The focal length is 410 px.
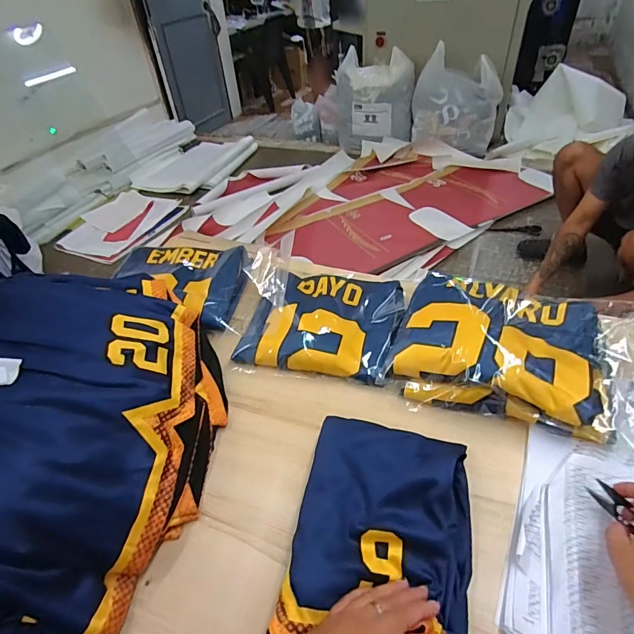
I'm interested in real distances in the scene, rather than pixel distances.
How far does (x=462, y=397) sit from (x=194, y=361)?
363 mm

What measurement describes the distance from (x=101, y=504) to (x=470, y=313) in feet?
1.571

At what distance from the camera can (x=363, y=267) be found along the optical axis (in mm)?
1937

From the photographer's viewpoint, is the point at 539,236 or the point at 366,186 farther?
the point at 366,186

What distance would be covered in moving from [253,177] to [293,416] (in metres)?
2.403

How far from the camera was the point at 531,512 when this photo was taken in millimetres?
439

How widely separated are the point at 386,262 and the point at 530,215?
0.846 m

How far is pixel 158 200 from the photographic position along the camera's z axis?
251.4 cm

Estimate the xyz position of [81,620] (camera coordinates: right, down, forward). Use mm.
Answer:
(-229, 295, 398)

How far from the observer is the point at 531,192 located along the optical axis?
2.423m

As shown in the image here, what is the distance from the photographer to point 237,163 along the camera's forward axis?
107.21 inches

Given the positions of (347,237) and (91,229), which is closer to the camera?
(347,237)

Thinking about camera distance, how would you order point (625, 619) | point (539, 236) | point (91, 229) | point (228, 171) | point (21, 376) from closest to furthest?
point (625, 619), point (21, 376), point (539, 236), point (91, 229), point (228, 171)

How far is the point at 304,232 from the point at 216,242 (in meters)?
1.314

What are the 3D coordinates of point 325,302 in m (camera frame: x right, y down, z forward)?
(0.014, -0.024, 0.660)

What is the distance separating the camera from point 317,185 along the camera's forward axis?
2.493 m

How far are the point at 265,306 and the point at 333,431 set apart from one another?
0.257 m

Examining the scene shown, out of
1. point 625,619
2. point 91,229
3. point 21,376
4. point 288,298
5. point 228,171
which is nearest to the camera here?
point 625,619

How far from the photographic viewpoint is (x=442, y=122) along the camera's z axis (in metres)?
2.581

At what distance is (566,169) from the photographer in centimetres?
160.6

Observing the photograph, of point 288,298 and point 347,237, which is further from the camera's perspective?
point 347,237

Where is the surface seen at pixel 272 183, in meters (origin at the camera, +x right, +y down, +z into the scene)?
(-0.277, -0.826, 2.539)

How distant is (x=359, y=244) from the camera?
2057 millimetres
